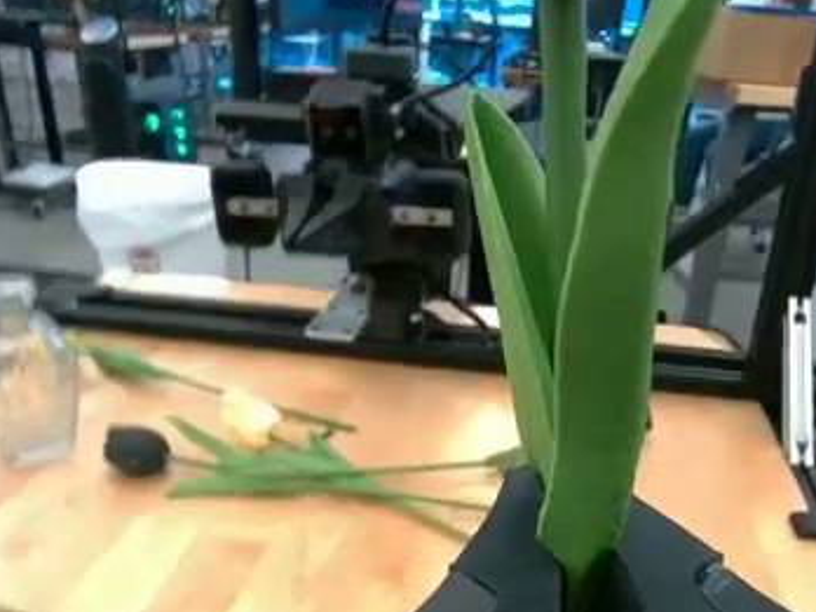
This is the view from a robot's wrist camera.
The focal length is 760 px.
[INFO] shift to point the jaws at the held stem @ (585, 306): Right by 0.0 centimeters / up by 3.6 centimeters
